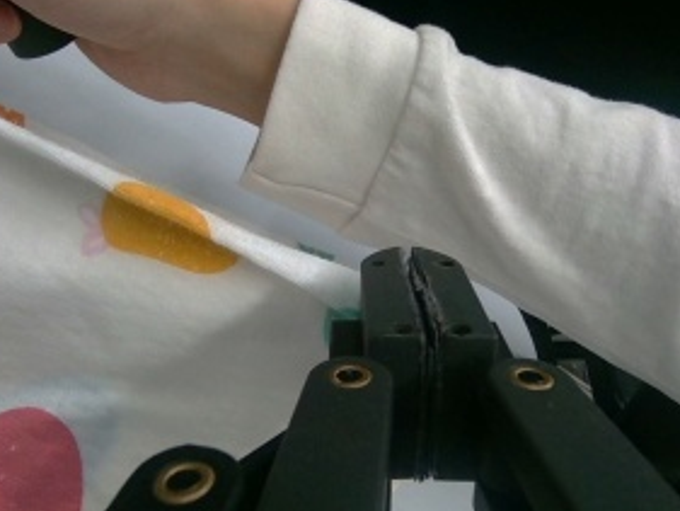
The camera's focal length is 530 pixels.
How far is the spot at (221, 27) from where the picture was taken? I need it in cm.
=> 17.9
whats closer to the camera the spot at (233, 148) or the spot at (342, 388)
=> spot at (342, 388)
Which is the closer of the two, the spot at (526, 337) or the spot at (335, 117)?
=> spot at (335, 117)
Please tell me the depth of the spot at (93, 93) as seen from the camera. I need it in cm.
=> 27.4
What is the depth value of the spot at (64, 403)? I need it in cm.
=> 17.2
